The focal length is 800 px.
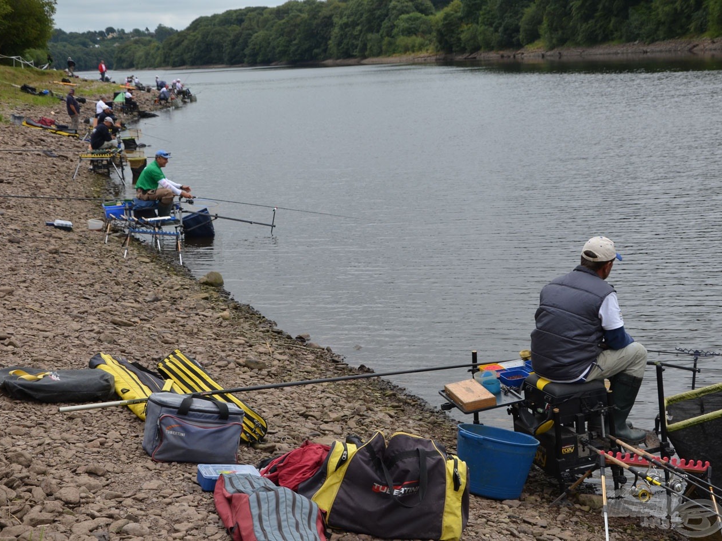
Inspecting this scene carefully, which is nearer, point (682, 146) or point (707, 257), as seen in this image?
point (707, 257)

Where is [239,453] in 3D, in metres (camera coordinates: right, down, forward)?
(-1.00, 1.50, 6.56)

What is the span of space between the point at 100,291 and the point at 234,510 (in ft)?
25.4

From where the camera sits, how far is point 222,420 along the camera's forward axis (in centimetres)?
607

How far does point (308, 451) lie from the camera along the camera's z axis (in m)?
5.67

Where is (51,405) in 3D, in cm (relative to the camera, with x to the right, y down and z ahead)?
(-254, 110, 654)

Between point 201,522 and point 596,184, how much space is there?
19142 mm

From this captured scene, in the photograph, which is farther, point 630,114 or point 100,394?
point 630,114

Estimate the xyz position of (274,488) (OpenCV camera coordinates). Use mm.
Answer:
(-556, 1403, 5134)

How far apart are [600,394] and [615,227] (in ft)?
38.2

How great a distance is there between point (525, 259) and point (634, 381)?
896 cm

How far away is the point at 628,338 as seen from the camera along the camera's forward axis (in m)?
6.29

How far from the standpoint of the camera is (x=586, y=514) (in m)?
6.40

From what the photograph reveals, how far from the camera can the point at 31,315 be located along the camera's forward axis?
9514 mm

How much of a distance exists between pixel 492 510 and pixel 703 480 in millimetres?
1555

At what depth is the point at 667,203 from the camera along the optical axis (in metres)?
19.0

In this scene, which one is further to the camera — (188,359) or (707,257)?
(707,257)

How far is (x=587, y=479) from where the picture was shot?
7028 mm

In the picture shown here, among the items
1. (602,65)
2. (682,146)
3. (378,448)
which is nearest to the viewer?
(378,448)

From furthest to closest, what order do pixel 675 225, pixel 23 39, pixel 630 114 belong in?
pixel 23 39, pixel 630 114, pixel 675 225

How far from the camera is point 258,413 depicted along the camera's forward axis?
7.60 m

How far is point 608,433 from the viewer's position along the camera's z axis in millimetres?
6419

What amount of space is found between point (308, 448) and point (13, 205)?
12.8 m
